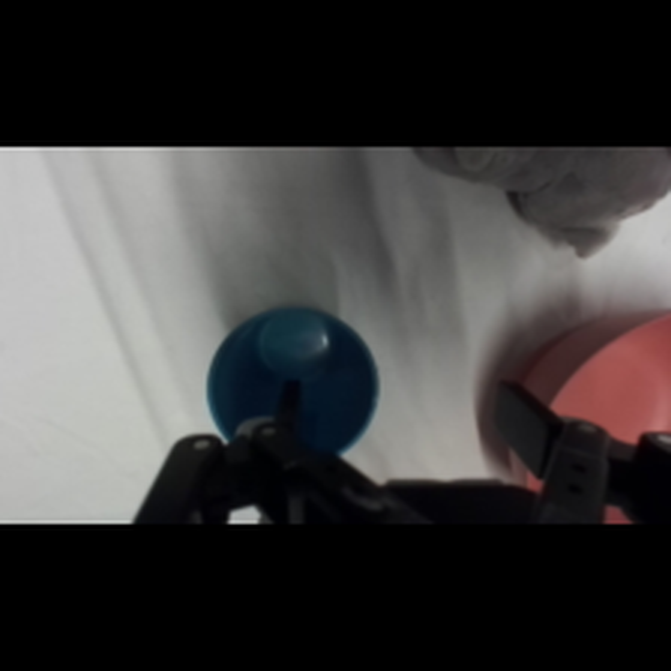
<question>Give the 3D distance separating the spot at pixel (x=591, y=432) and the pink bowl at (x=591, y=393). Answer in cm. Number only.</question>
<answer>18.6</answer>
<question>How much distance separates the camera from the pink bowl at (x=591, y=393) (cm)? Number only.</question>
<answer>25.6</answer>
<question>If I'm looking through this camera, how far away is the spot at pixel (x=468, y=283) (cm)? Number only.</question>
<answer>23.5</answer>
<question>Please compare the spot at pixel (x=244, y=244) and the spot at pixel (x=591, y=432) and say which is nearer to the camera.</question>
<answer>spot at pixel (x=591, y=432)</answer>
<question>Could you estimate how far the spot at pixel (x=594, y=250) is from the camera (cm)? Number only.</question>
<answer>20.8</answer>
